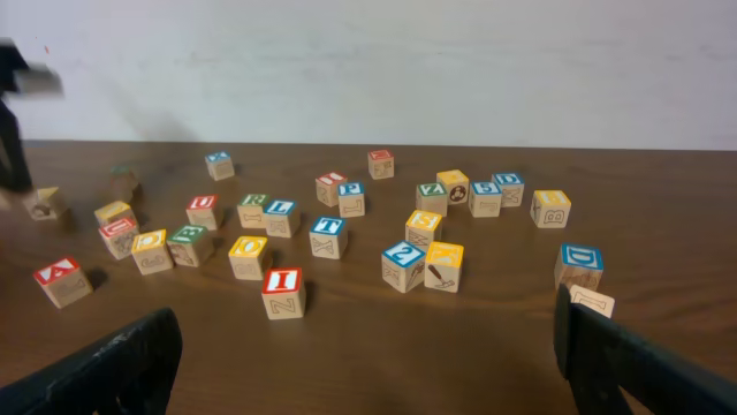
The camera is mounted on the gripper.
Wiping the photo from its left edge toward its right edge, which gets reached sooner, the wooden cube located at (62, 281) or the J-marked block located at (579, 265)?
The wooden cube
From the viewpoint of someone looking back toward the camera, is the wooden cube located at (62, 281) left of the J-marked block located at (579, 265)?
No
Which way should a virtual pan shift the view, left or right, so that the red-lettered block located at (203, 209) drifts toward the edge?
Right
